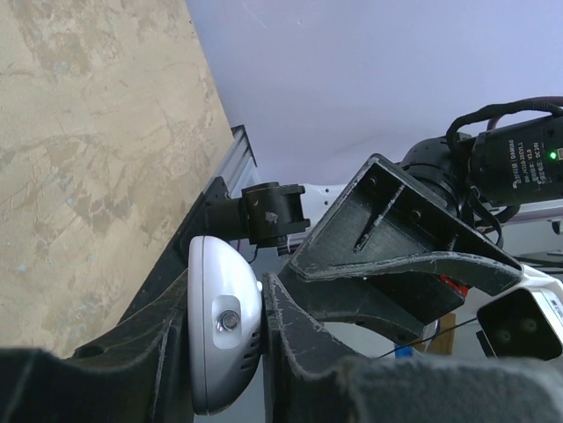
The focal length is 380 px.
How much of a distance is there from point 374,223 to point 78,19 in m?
0.37

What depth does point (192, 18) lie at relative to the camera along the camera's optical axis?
0.70 metres

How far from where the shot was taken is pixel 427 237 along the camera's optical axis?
21.8 centimetres

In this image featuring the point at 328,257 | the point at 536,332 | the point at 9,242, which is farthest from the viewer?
the point at 9,242

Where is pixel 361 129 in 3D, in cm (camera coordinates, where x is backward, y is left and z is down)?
(-78.6, -16.1, -16.8)

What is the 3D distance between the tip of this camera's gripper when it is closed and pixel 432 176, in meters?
0.18

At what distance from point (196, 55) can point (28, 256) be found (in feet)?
1.56

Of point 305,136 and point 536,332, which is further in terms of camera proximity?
point 305,136

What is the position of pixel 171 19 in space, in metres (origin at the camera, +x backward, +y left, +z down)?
(-0.571, 0.171, -0.295)

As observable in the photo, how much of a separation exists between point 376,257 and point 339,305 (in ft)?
0.18

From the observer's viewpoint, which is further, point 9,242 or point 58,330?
point 58,330

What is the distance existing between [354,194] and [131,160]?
0.996 feet

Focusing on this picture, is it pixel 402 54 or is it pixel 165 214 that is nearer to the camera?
pixel 165 214

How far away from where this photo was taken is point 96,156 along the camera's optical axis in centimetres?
36.9

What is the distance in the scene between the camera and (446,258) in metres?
0.20

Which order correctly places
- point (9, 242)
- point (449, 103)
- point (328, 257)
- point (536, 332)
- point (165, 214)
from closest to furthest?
point (328, 257), point (536, 332), point (9, 242), point (165, 214), point (449, 103)

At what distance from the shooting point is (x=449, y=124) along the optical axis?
30.09 inches

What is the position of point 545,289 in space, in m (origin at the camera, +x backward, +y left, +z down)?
(-0.253, -0.169, 0.050)

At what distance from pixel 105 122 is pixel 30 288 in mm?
191

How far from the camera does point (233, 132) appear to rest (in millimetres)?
786

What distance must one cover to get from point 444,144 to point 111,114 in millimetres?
334

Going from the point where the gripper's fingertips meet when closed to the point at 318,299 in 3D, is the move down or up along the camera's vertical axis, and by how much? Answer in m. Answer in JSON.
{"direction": "down", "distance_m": 0.028}

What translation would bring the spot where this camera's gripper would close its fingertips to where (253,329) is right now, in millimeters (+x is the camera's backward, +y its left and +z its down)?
(51, -12, 4)

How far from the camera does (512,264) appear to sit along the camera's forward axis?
0.21m

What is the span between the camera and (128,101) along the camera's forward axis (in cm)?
43.6

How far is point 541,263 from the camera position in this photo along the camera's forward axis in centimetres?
73.5

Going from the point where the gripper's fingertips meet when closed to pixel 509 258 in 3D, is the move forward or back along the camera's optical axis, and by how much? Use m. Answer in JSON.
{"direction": "forward", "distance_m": 0.060}
